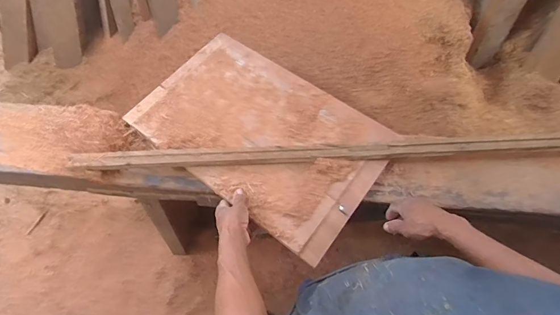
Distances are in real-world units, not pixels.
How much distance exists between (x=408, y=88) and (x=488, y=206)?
43.1 centimetres

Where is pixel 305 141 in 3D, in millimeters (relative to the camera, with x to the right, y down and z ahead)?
(60, -38, 847)

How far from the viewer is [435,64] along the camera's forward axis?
1.110 m

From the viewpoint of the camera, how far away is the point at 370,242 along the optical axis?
53.08 inches

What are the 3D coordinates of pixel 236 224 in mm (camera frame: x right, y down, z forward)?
(-83, 126, 688)

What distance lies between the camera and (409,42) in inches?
42.03

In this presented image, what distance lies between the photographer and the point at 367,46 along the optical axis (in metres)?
1.101

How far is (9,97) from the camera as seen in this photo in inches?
69.80

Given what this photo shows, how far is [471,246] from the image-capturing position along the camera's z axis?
583 mm

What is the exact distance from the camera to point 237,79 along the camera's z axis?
929 millimetres

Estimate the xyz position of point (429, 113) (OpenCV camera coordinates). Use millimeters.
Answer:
(452, -135, 1106)

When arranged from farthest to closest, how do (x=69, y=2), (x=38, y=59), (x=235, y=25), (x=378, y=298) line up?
1. (x=38, y=59)
2. (x=69, y=2)
3. (x=235, y=25)
4. (x=378, y=298)

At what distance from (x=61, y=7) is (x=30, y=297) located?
3.853 feet

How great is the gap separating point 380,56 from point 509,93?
0.507m

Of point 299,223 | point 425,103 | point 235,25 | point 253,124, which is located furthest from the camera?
point 235,25

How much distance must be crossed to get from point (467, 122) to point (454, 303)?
2.645ft

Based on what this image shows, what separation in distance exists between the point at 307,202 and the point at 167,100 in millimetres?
436

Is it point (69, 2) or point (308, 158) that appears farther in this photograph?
point (69, 2)

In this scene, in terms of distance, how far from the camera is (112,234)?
1483mm

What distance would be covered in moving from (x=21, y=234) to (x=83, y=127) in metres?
1.030

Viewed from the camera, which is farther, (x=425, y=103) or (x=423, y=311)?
(x=425, y=103)

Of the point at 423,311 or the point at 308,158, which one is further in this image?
the point at 308,158

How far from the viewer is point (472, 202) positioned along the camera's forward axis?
818 mm
